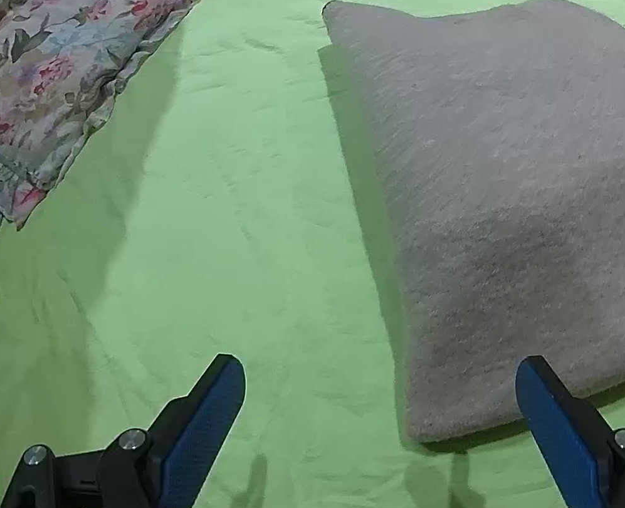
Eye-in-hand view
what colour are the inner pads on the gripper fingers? dark blue
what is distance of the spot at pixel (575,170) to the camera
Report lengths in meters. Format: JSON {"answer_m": 0.145}
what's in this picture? a gripper's two fingers reach over a green sheet with a folded grey cloth on the right and some floral fabric in the top left corner.
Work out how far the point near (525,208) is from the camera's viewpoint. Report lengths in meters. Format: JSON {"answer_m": 0.144}
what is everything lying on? a wrinkled cloth sheet
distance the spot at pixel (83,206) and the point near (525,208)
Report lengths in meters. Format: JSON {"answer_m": 0.378}
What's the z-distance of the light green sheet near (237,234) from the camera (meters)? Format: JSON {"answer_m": 0.257}
